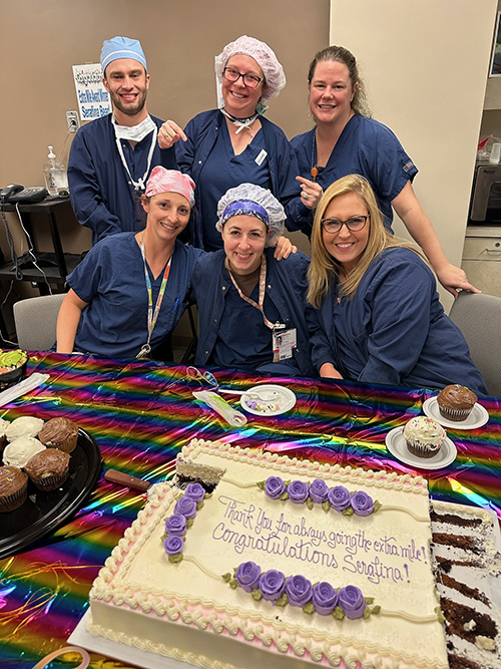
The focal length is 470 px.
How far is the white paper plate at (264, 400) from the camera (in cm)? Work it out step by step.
Opposite edges: (239, 400), (296, 400)
True size: about 18.8 cm
Size in pixels = 296 - 239 = 57 px
Depth = focal length * true size / size in pixels = 470 * 18.8 / 57 = 155.0 cm
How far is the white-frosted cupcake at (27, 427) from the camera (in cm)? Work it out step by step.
Opposite edges: (5, 431), (43, 423)
True size: about 11.0 cm
Size in pixels = sqrt((43 - 5)^2 + (431 - 423)^2) = 39 px
Depth = focal length * true size / size in pixels = 470 * 11.0 / 39 = 132.6 cm
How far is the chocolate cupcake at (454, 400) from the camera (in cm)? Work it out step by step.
Opposite edges: (436, 400), (477, 400)
True size: about 12.0 cm
Size in pixels = 477 - 436 = 41 px
Depth = focal length * true size / size in pixels = 470 * 12.0 / 41 = 137.6 cm
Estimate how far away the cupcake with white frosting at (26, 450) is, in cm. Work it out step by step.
Opposite edges: (5, 464), (35, 438)
True size: about 10.7 cm
Size in pixels = sqrt((35 - 5)^2 + (464 - 438)^2) = 40 px
Depth = focal length * true size / size in pixels = 470 * 10.7 / 40 = 125.7 cm
